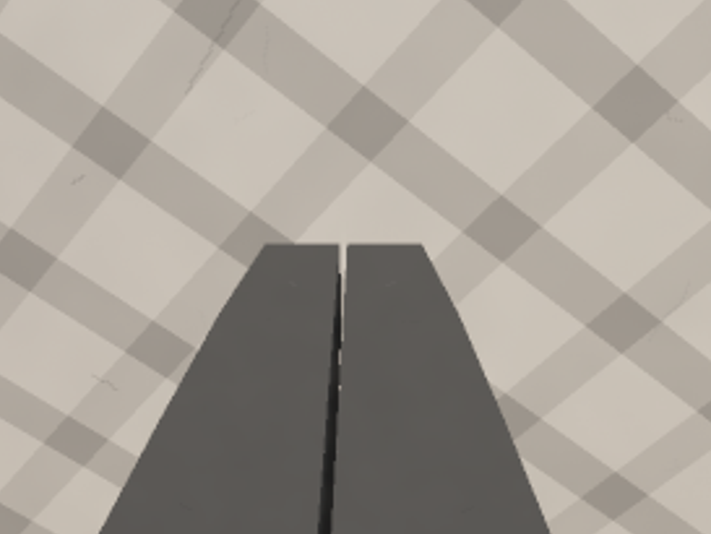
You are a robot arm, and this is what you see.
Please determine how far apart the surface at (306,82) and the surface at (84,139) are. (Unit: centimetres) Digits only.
5.4
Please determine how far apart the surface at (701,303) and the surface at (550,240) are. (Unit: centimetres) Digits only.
4.3
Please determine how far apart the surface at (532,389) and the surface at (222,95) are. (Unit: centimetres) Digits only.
11.3
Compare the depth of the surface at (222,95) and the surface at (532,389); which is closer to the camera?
surface at (222,95)
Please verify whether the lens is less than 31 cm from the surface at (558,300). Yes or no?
Yes
